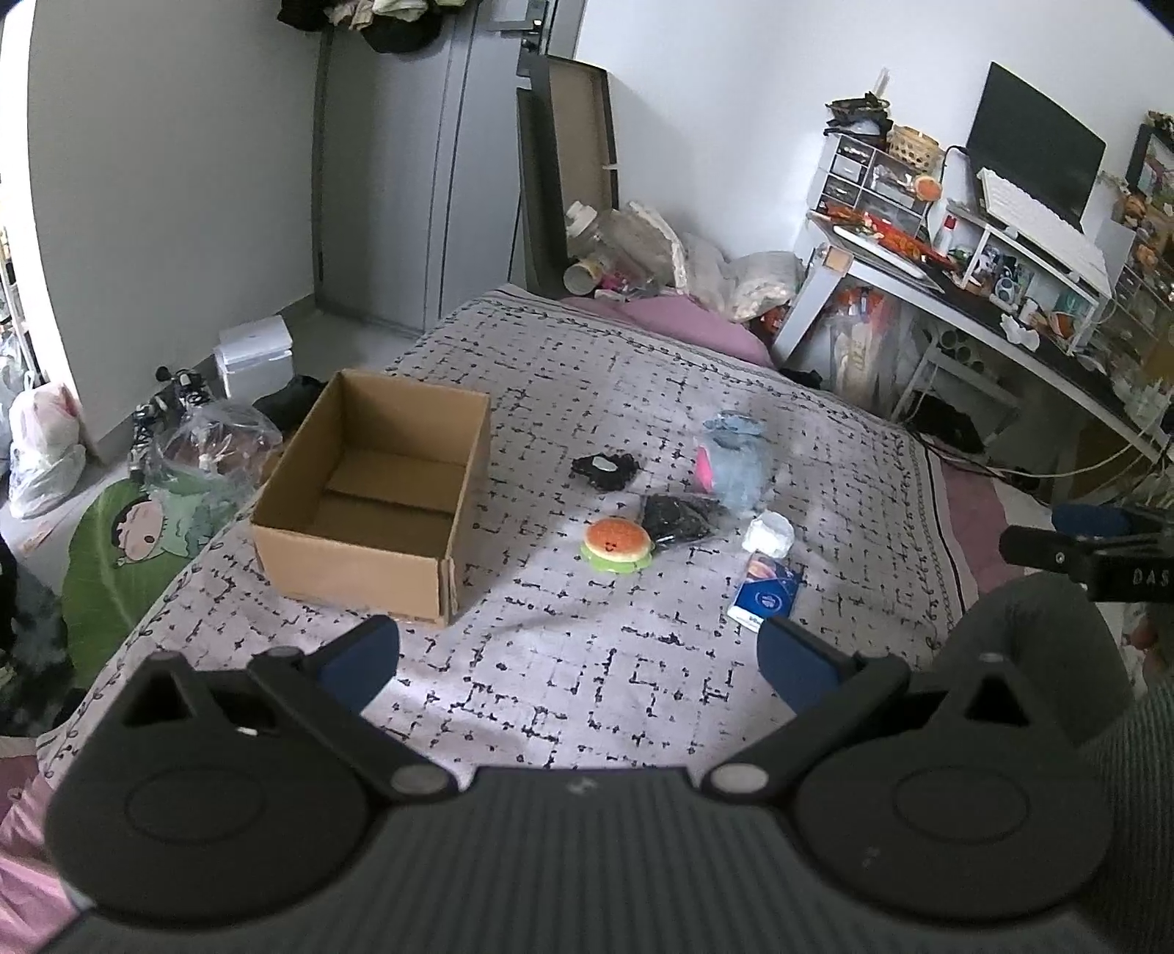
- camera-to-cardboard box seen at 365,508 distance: 49 cm
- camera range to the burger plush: 48 cm
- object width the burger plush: 6 cm
